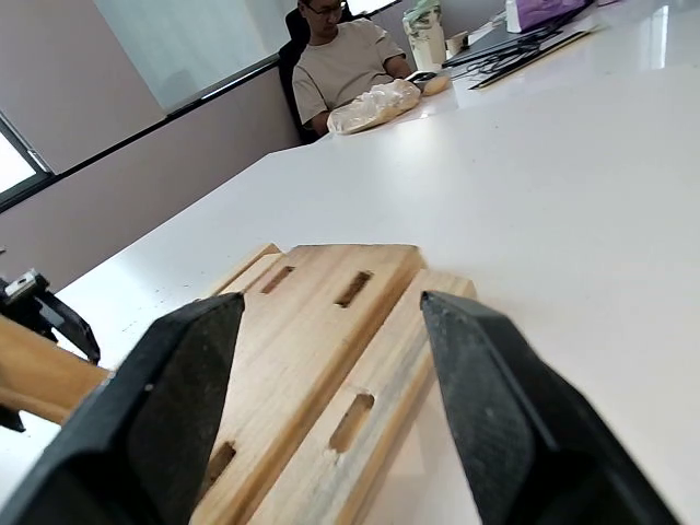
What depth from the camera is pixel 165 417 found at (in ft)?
0.206

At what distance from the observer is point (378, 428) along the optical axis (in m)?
0.142

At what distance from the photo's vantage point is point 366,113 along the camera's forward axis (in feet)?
2.127

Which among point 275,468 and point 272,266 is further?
point 272,266

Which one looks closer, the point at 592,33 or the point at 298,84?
the point at 592,33

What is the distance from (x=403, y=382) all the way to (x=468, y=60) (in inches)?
30.17

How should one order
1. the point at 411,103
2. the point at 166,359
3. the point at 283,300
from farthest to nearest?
the point at 411,103 → the point at 283,300 → the point at 166,359

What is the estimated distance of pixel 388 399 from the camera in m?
0.150

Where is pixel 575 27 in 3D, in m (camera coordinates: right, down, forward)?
(0.404, -0.437, 0.566)

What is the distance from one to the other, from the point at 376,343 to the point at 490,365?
116 millimetres

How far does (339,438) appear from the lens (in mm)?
147

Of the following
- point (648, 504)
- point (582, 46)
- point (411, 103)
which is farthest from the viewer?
point (411, 103)

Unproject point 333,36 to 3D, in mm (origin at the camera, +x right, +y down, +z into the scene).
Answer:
(-32, -924, 1255)

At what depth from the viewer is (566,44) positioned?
516mm

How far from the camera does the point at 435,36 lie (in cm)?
76.2

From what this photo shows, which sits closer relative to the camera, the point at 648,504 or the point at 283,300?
the point at 648,504

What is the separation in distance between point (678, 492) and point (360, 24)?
5.077 ft

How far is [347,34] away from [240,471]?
1505mm

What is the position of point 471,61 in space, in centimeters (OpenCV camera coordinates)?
(26.1, -44.0, 66.6)

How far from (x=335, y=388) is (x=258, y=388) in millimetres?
44

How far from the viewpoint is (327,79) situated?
1279 mm

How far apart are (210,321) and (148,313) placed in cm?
37.8

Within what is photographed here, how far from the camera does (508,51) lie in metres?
0.606
